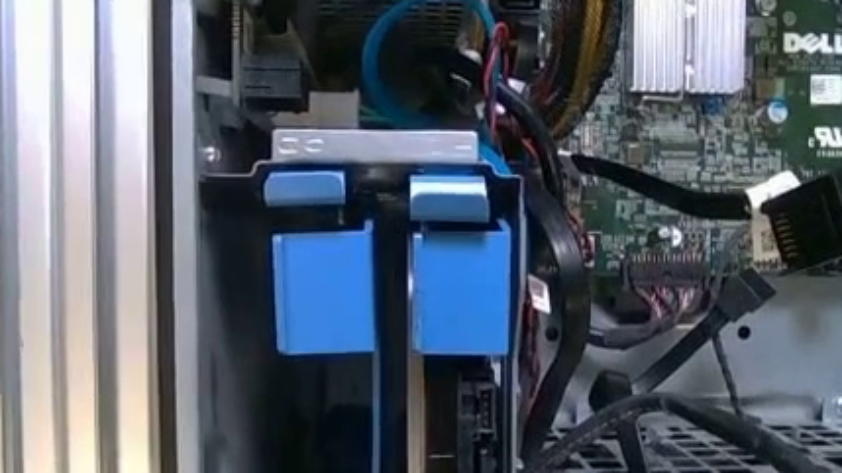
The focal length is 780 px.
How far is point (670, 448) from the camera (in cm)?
27.9
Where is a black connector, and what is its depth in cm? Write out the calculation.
Location: (817, 226)
Edge pixels: (801, 186), (830, 260)
Span in the image = sqrt((830 - 801)^2 + (260 - 186)^2) = 79 px
True span: about 1.4 cm
Distance from the camera = focal length * true span / span in the image = 780 * 1.4 / 79 = 13.8 cm
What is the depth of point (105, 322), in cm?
31.8
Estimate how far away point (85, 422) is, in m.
0.320
